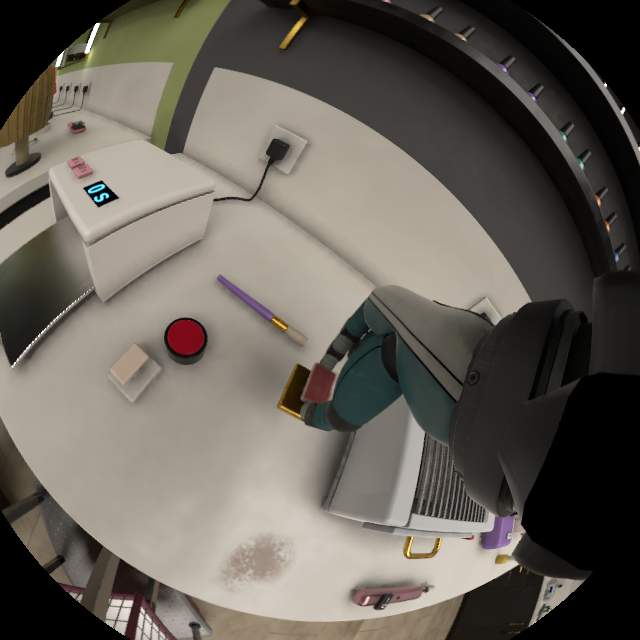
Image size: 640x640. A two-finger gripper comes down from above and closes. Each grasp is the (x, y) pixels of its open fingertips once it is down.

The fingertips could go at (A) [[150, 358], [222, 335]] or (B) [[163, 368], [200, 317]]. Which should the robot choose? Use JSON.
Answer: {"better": "B", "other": "blocked"}

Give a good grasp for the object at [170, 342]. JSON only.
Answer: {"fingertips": [[155, 342], [216, 345]]}

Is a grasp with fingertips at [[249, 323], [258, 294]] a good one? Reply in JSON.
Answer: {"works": true}

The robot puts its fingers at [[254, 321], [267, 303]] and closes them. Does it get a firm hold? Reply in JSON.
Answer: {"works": true}

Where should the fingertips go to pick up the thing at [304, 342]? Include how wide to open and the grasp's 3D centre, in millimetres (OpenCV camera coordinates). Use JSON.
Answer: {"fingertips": [[252, 319], [266, 303]], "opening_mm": 36, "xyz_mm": [-79, -12, 287]}

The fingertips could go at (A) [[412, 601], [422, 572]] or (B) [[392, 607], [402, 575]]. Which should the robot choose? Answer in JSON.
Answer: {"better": "B", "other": "slips"}

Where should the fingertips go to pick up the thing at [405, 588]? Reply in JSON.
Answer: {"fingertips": [[364, 615], [385, 575]]}

